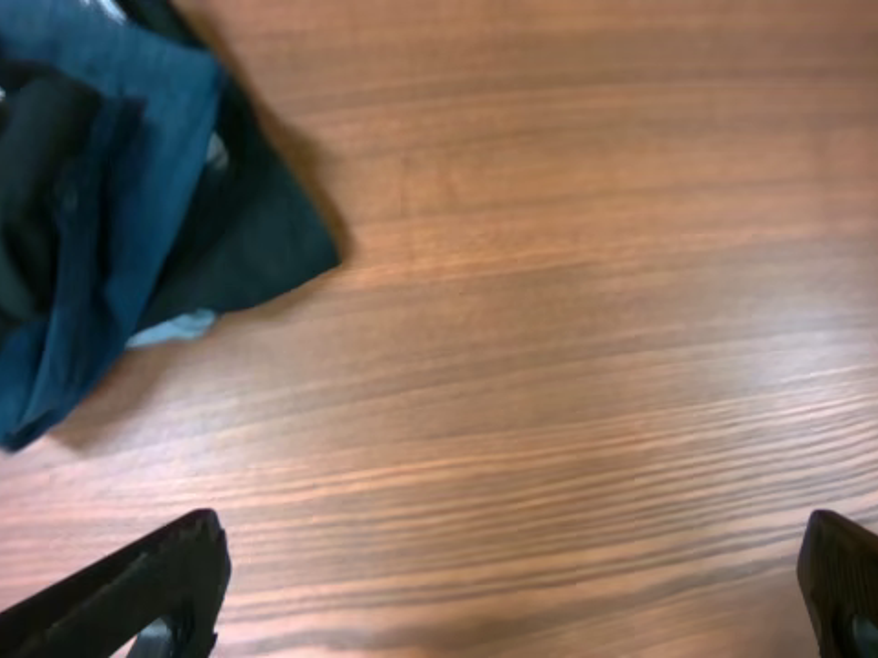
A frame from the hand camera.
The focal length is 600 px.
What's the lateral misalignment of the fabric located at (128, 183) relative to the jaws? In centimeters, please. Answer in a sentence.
I need to move sideways to line up with the fabric located at (128, 183), and the move is 22.2 centimeters to the left.
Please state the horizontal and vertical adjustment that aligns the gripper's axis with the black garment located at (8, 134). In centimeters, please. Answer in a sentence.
To line the gripper up with the black garment located at (8, 134) in its own frame, it should move 24.4 centimeters to the left and 3.3 centimeters up.
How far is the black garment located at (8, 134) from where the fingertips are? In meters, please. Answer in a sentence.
Distance from the claw tips to the black garment located at (8, 134) is estimated at 0.331 meters.
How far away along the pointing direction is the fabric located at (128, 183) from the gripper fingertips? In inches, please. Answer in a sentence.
The remaining forward travel before the fingers are even with the fabric located at (128, 183) is 10.5 inches.
